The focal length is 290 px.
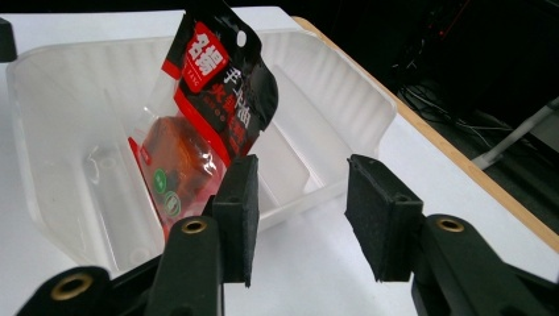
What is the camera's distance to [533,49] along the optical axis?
1.351 metres

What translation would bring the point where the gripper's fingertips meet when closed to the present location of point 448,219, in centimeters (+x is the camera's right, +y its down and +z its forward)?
(3.2, 0.8, -4.4)

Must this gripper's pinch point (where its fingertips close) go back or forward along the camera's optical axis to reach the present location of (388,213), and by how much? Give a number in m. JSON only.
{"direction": "back", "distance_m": 0.040}

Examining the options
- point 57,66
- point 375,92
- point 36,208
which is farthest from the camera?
point 375,92

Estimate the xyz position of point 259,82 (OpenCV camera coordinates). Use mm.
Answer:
(-10, -37, 141)

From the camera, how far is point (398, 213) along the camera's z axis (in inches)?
2.80

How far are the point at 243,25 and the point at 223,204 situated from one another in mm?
120

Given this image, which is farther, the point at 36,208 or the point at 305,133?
the point at 305,133

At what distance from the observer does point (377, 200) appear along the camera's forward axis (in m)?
0.078

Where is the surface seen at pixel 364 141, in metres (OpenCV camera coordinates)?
(0.078, -0.015, 0.260)

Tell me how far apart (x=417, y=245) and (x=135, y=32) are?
402 millimetres

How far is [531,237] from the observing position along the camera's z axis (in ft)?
0.997

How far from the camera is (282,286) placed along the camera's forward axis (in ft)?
0.685

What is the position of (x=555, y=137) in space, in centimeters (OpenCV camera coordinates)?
(123.8, -9.0, 127.5)

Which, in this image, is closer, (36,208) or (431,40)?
(36,208)

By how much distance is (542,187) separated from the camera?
148.7cm

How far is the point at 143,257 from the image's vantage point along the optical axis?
0.650 ft

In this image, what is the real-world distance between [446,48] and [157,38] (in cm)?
196.7

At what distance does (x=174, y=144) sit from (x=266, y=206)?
0.318ft

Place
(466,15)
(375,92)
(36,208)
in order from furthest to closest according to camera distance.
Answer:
(466,15)
(375,92)
(36,208)

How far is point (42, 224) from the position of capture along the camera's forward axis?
11.4 centimetres

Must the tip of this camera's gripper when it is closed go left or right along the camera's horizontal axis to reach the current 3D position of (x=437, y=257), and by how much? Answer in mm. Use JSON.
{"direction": "right", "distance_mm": 25}

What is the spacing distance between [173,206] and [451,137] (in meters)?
1.749

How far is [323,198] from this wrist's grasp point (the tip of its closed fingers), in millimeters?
142

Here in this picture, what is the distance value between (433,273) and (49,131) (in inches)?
8.77

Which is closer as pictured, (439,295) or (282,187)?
(439,295)

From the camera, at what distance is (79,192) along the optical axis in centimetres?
21.6
